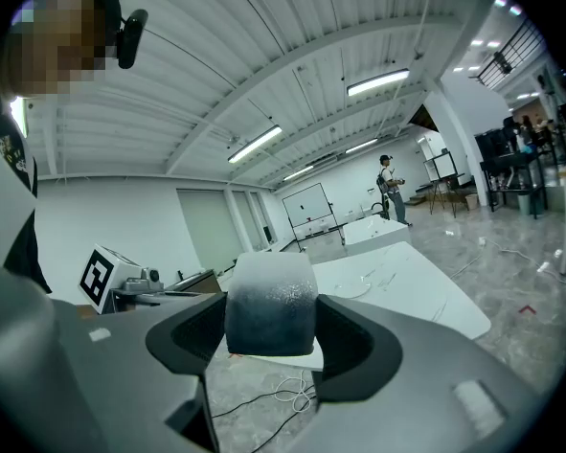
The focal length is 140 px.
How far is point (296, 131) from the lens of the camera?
3075 mm

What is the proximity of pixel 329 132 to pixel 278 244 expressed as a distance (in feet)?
12.577

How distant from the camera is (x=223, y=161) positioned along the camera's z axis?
3.156 m

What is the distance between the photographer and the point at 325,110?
2.560 metres

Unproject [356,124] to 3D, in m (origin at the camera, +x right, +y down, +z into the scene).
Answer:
(2.169, -2.943, 3.436)

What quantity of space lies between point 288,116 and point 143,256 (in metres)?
3.639

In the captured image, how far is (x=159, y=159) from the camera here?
1.979m

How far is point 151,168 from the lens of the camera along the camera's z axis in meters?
1.946

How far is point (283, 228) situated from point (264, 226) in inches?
27.96

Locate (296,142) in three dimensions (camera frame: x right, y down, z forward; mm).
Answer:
(341, -2027, 3187)

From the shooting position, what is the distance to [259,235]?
16.037 feet

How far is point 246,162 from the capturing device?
3.679 m

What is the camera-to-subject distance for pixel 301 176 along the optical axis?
488.1cm

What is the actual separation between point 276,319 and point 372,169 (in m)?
5.957

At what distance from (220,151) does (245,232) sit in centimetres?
233.5

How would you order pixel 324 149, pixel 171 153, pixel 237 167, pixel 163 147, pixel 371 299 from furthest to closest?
pixel 324 149 > pixel 237 167 > pixel 171 153 > pixel 163 147 > pixel 371 299

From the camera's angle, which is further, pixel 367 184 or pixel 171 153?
pixel 367 184

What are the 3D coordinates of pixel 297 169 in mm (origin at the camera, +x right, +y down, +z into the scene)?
(507, -1976, 4766)

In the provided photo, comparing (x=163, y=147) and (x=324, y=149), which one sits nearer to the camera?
(x=163, y=147)

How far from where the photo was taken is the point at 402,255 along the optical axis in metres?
0.606

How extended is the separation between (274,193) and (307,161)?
1646 millimetres

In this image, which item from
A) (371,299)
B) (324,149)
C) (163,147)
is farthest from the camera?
(324,149)

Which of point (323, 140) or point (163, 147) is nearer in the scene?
point (163, 147)
